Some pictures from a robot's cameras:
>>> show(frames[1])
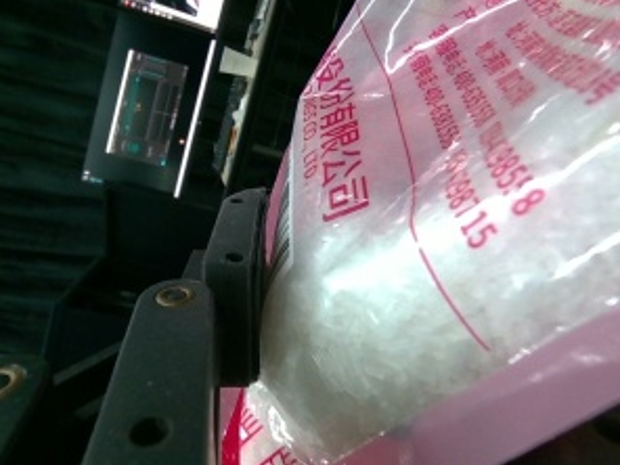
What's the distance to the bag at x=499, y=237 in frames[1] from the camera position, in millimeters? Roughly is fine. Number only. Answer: 69
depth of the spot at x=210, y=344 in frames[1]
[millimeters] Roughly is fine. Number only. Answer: 65
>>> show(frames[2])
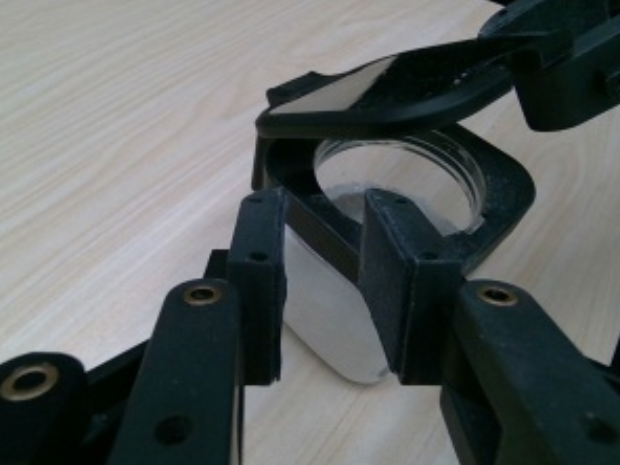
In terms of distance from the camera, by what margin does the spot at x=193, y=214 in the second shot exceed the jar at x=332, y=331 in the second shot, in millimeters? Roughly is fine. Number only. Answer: 65
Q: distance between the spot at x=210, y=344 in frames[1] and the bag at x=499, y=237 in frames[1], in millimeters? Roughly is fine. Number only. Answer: 46
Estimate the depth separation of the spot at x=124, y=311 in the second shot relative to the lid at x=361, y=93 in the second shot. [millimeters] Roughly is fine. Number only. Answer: 65
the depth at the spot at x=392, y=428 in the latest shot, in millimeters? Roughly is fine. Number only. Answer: 179
